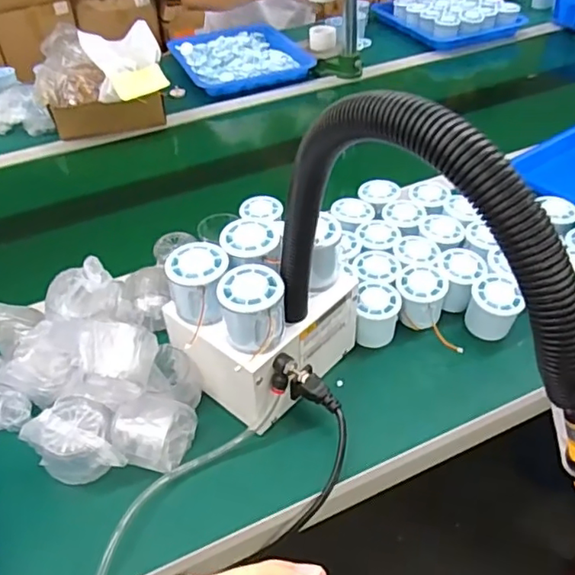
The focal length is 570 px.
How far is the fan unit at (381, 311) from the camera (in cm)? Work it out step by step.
Endpoints: (380, 281), (376, 349)
Real size ~ 7.7 cm
Size in pixels = sqrt((380 - 376)**2 + (349 - 281)**2) = 68 px
Distance = focal length * real size / size in pixels = 570 * 7.7 / 68 = 64.5 cm
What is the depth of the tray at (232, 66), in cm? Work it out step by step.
Endpoints: (188, 77), (314, 56)
Real size ~ 30.0 cm
Size in pixels = sqrt((314 - 188)**2 + (77 - 56)**2) = 128 px
Distance = focal length * real size / size in pixels = 570 * 30.0 / 128 = 133.6 cm
